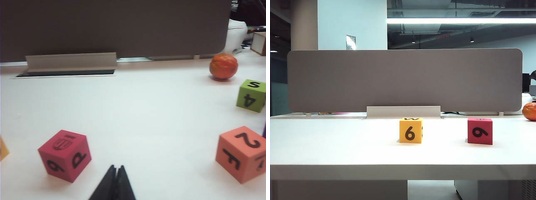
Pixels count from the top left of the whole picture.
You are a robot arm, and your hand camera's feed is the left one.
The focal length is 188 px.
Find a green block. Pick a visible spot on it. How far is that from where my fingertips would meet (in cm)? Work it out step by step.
Where the fingertips would meet: at (117, 173), depth ≈ 9.6 cm
Green block: at (252, 95), depth ≈ 40.5 cm
Ahead = object depth − fingertip depth = 40.5 − 9.6 = 30.9 cm
Right of the fingertips ≈ 25.8 cm
Down from the fingertips ≈ -4.6 cm
Total distance = √(ahead² + right² + down²) = √(30.9² + 25.8² + (-4.6)²) = 40.5 cm
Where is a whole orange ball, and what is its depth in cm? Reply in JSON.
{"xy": [223, 66], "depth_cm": 53.6}
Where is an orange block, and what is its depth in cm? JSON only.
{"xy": [242, 154], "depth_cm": 24.7}
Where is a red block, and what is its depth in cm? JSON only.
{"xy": [65, 155], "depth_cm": 26.2}
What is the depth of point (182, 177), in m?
0.28
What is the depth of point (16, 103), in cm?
51.8
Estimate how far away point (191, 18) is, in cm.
67.3
